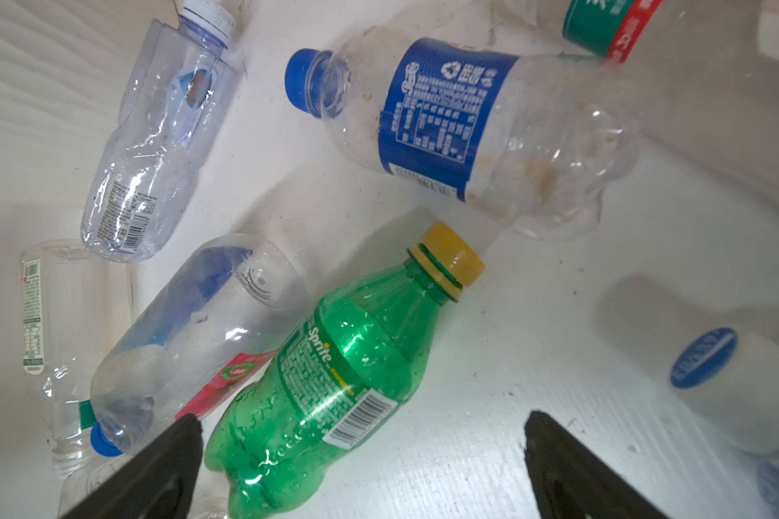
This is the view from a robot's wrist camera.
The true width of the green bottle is 56 millimeters.
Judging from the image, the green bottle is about 164 millimeters long.
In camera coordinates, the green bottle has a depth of 137 millimeters.
